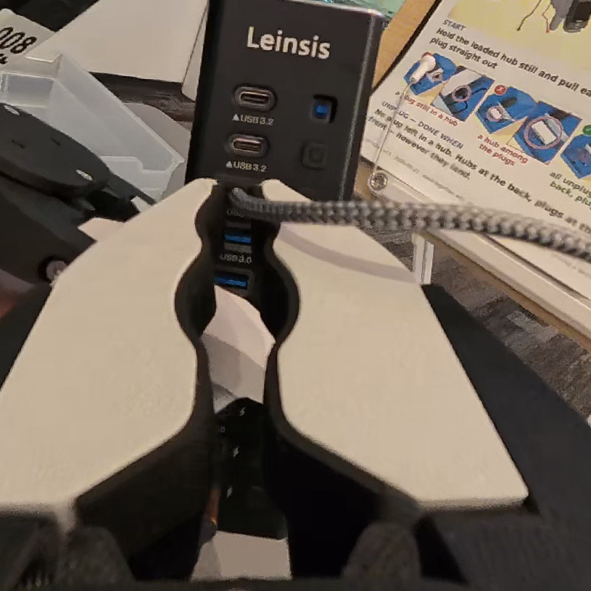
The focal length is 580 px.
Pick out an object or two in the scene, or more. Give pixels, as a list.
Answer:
- braided cable (492, 228)

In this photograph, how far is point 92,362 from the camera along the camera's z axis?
0.08m

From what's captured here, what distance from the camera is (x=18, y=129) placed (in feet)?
0.56

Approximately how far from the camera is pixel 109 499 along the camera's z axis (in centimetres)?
6.7

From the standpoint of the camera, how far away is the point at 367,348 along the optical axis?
0.09 m
